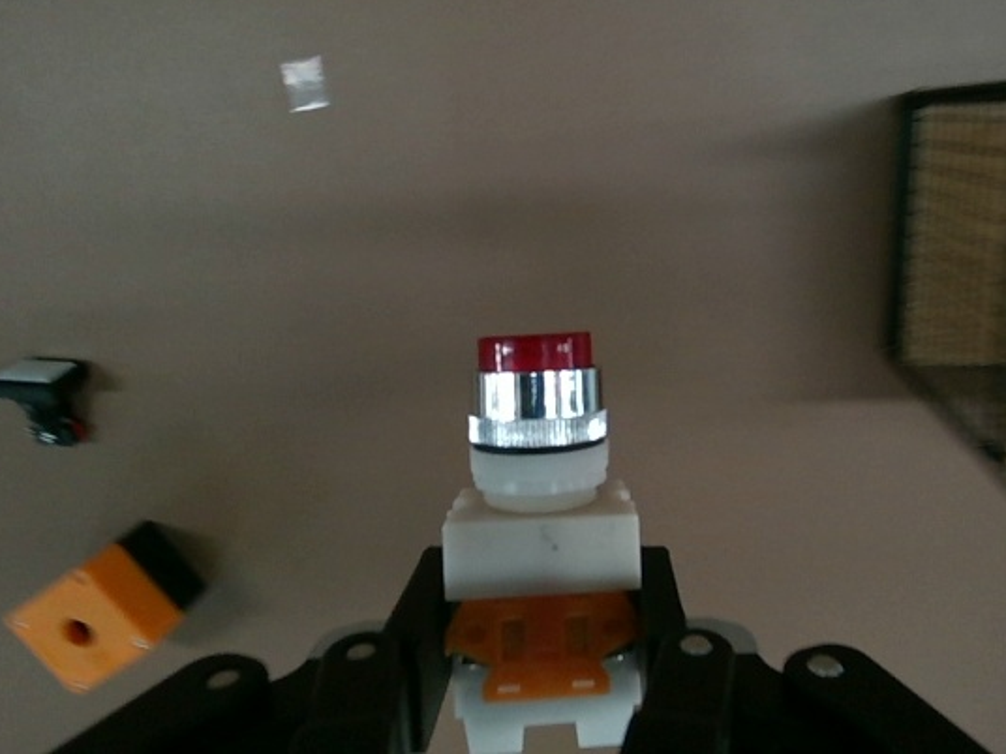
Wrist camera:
Input: Given the red button and the box, return the one farther from the camera.
Output: That's the box.
Input: the box, width
Output: 73 millimeters, roughly.
